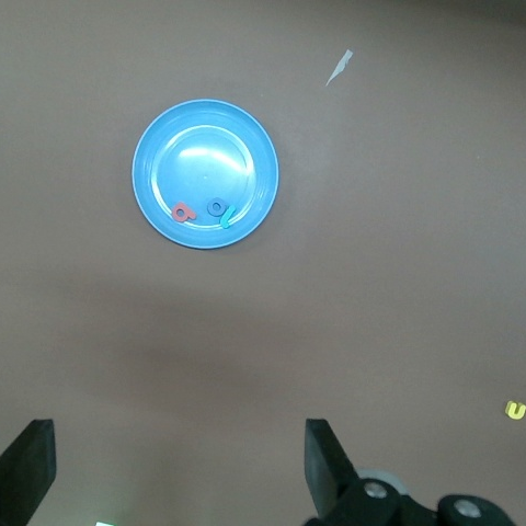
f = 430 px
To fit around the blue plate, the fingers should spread 198mm.
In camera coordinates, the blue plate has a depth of 579mm.
